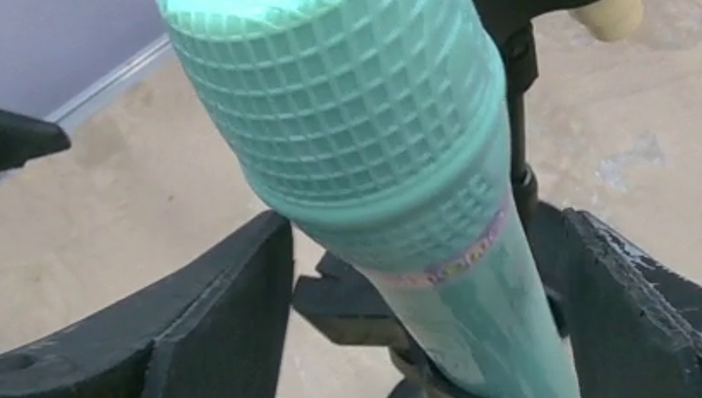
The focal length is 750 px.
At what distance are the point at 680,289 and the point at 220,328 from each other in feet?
0.202

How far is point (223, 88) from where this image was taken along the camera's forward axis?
0.097 metres

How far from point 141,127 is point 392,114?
569 millimetres

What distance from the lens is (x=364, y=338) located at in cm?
23.6

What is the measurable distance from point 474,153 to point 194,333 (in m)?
0.047

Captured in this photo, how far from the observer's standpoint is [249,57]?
0.299ft

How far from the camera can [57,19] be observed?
25.59 inches

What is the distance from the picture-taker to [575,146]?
0.553 metres

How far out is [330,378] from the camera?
1.687ft

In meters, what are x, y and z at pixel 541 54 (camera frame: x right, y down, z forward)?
(0.157, -0.120, 0.595)

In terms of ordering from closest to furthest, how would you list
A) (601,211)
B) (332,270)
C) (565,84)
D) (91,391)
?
(91,391) < (332,270) < (601,211) < (565,84)

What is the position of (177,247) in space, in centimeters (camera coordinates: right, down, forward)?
(-12.8, 3.5, 58.0)

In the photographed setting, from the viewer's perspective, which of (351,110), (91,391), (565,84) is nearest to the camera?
(91,391)

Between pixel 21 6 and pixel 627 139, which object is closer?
pixel 627 139

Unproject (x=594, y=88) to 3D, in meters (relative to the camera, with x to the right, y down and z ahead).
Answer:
(0.194, -0.088, 0.572)

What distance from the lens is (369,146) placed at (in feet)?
0.333

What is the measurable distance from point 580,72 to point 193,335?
1.787 ft

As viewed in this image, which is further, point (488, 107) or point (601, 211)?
point (601, 211)

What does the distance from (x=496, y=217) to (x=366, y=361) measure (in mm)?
399

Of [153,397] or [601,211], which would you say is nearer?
[153,397]

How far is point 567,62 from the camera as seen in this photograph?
58.6cm

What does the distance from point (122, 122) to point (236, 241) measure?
21.57 inches

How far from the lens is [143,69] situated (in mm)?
666
